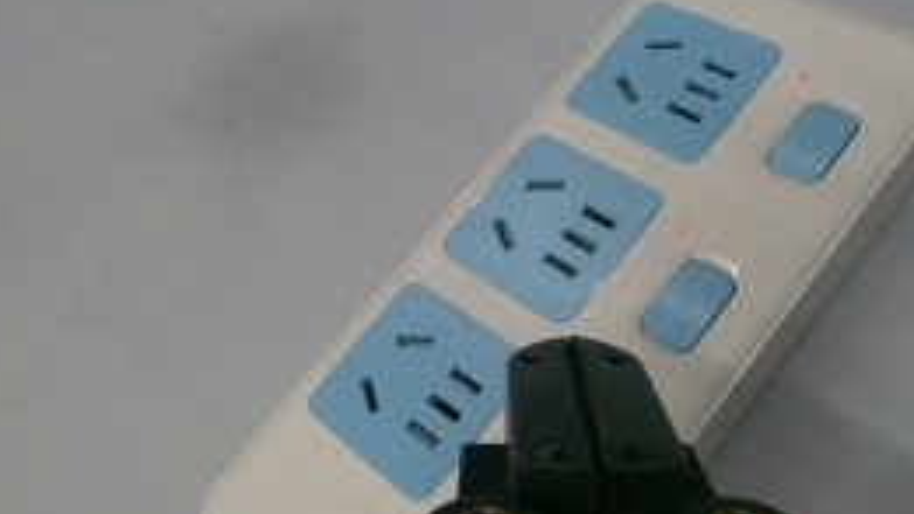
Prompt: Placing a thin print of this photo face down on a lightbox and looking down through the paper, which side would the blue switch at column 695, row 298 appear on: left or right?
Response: Left

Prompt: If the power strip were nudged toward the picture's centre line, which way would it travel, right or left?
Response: Left

